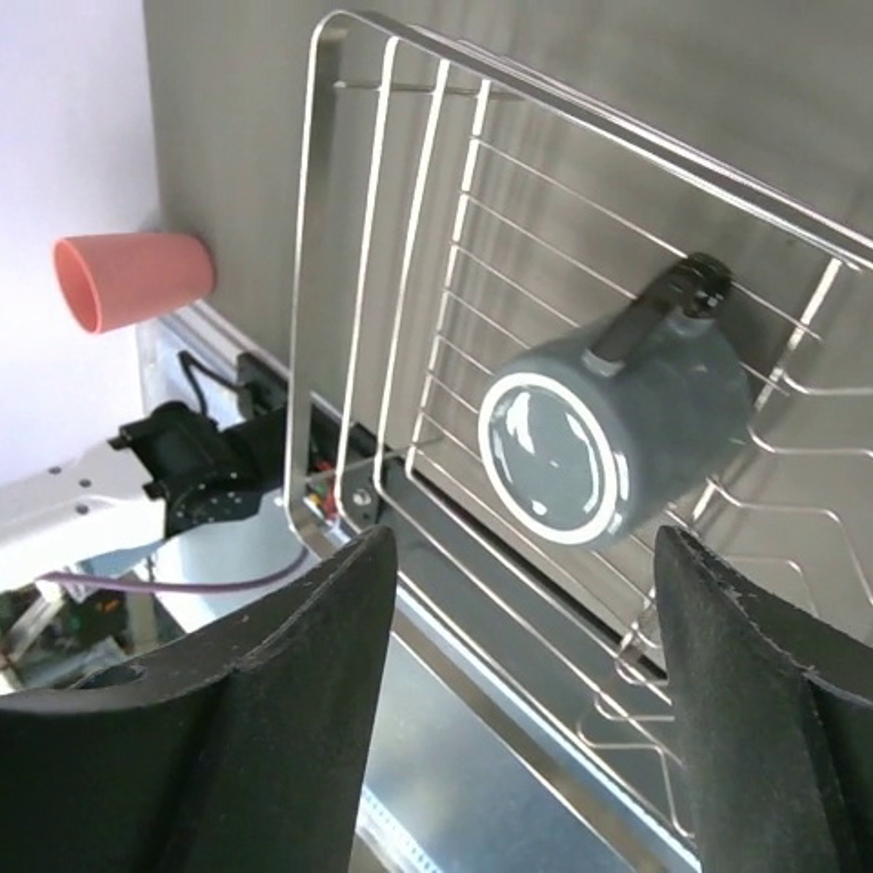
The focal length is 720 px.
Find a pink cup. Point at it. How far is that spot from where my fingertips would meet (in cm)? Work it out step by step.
Where the fingertips would meet: pixel (523, 539), depth ≈ 14.9 cm
Pink cup: pixel (119, 280), depth ≈ 56.4 cm
Forward = object depth − fingertip depth = 56.4 − 14.9 = 41.5 cm
Right of the fingertips ≈ -33.4 cm
Down from the fingertips ≈ -14.9 cm
Total distance = √(forward² + right² + down²) = √(41.5² + (-33.4)² + (-14.9)²) = 55.3 cm
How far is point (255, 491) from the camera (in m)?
0.55
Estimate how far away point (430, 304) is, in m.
0.47
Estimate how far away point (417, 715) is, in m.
0.68
